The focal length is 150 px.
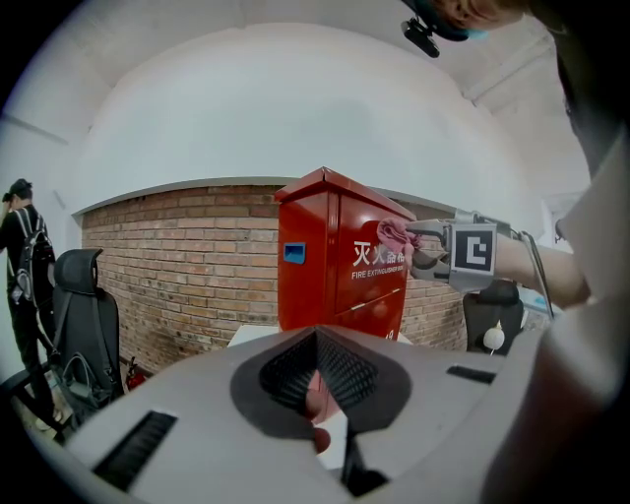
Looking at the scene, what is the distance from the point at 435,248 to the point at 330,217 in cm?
95.7

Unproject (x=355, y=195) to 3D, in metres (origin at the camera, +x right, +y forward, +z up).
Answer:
(0.071, 0.232, 0.095)

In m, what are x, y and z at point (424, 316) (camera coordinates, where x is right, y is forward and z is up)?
(0.749, 0.816, -0.429)

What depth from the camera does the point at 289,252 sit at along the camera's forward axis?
29.6 cm

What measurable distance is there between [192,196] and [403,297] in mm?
1025

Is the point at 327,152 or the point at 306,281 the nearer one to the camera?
the point at 306,281

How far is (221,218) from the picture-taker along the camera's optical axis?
65.5cm

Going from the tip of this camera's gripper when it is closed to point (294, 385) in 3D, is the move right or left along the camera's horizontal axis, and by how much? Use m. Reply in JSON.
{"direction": "left", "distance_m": 0.020}

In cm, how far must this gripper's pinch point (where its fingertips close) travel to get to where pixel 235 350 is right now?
6.5

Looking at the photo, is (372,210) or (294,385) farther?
(372,210)

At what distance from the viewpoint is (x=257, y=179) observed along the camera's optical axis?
22.06 inches

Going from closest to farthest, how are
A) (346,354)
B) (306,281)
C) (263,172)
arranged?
(346,354)
(306,281)
(263,172)

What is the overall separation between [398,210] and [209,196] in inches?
32.11

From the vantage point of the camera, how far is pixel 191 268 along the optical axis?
65.0 centimetres

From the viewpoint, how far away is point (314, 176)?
0.204 metres

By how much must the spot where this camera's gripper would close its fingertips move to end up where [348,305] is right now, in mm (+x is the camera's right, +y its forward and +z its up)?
(54, 137, -39)

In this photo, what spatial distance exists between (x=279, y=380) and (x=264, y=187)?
2.449 feet

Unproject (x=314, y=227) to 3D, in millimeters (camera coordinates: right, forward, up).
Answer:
(2, 232, 39)

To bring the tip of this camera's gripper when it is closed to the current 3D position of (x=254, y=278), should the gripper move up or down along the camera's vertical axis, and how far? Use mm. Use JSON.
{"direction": "down", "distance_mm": 70}

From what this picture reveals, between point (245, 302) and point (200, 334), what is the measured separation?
0.380 meters

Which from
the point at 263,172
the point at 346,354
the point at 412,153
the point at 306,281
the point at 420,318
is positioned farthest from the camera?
the point at 420,318

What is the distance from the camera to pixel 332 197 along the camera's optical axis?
8.33 inches

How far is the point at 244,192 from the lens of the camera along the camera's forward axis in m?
0.658

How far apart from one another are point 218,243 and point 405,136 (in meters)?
1.101

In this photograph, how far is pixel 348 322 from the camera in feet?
0.818

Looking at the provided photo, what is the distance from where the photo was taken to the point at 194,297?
65.9 cm

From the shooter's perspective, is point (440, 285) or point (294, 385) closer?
point (294, 385)
